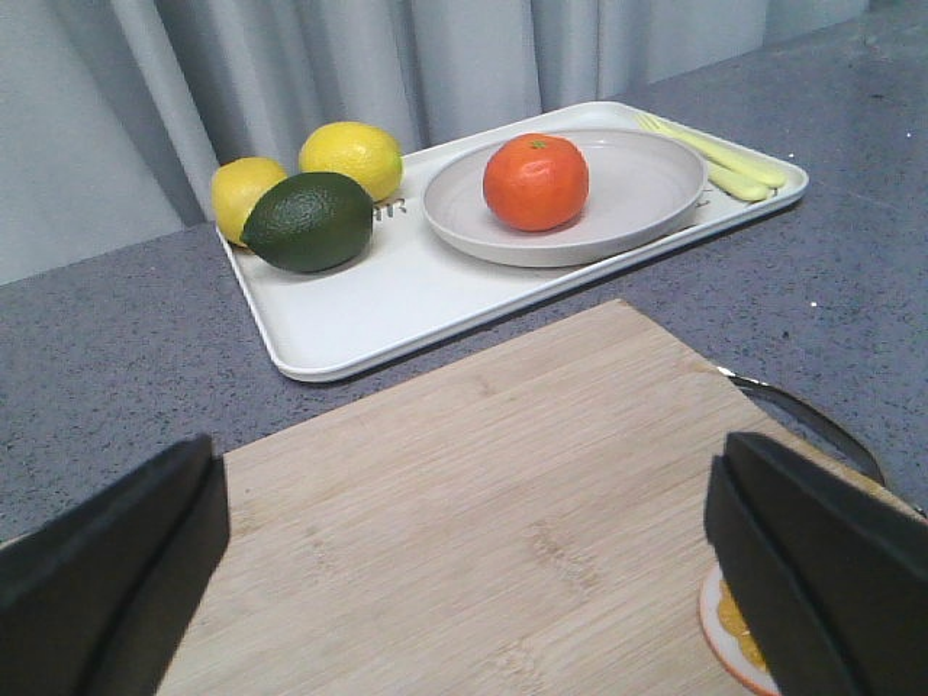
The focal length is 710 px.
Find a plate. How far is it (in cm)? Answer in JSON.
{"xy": [645, 174], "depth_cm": 53.7}
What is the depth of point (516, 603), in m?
0.24
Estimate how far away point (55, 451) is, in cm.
37.2
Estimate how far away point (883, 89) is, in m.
0.64
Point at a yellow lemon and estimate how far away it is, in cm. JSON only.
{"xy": [358, 151], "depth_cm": 52.7}
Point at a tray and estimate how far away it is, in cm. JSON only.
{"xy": [413, 290], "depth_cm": 45.1}
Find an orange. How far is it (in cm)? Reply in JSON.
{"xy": [537, 177], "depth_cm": 45.3}
